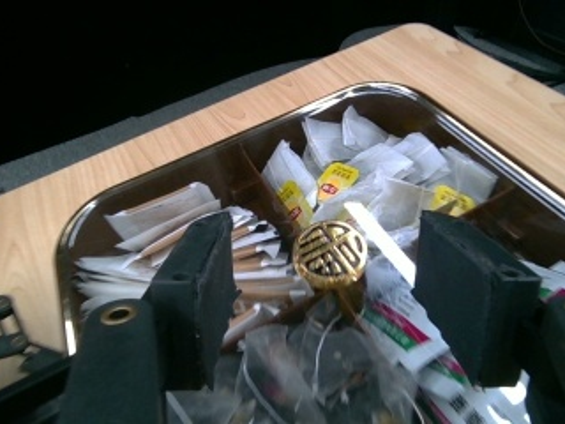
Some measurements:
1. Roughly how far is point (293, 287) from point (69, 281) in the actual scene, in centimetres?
approx. 12.1 cm
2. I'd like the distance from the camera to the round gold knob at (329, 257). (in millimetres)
approx. 166 mm
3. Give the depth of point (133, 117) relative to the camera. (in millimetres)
approx. 1180 mm
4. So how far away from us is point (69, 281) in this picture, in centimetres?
approx. 20.8 cm
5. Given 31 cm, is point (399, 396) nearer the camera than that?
yes
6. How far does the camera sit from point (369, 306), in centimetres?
approx. 20.8 cm
